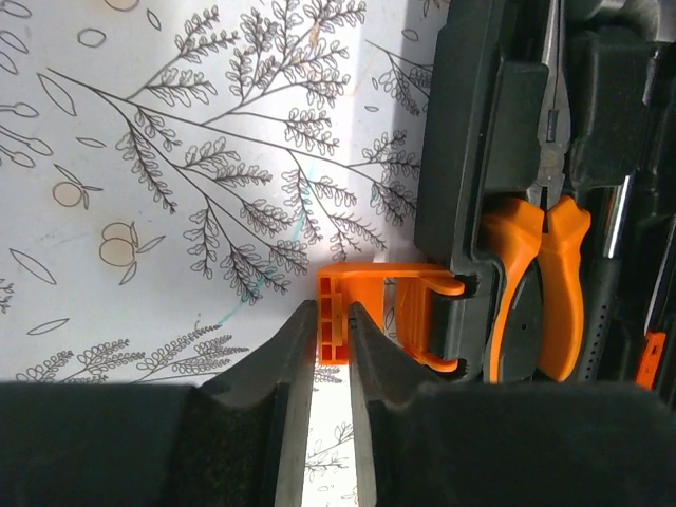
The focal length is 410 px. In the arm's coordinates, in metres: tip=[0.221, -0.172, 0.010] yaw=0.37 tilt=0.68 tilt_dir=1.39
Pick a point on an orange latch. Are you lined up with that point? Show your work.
Orange latch: pixel (345, 282)
Where the gripper would land, going straight down: (330, 310)
Offset right in the image ≈ 0.005 m
Offset up in the image ≈ 0.011 m
Image right, in the arm's axes = (cos(yaw), sin(yaw)) = (cos(0.37), sin(0.37)) = (0.932, 0.362)
Image up, in the arm's axes = (-sin(yaw), cos(yaw)) = (-0.362, 0.932)
Move = offset right × image right + offset up × image up = 0.005 × (0.932, 0.362) + 0.011 × (-0.362, 0.932) = (0.001, 0.012) m
Target = tip + move = (0.221, -0.172) + (0.001, 0.012) = (0.222, -0.160) m
Distance to move = √(0.001² + 0.012²) = 0.012 m
Lined up (within 0.02 m)? 0.012 < 0.02, so yes
